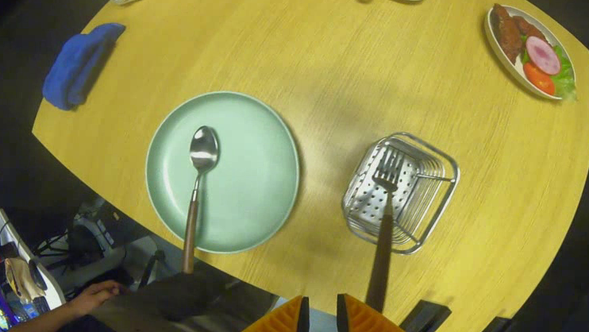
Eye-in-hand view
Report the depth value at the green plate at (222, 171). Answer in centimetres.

Around 32.1 cm.

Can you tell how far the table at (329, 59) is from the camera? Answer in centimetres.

Around 31.2 cm.

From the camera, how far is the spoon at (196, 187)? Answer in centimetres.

Around 31.4 cm.

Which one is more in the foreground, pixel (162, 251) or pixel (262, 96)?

Pixel (262, 96).

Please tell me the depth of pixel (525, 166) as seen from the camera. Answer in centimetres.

Around 26.2 cm.

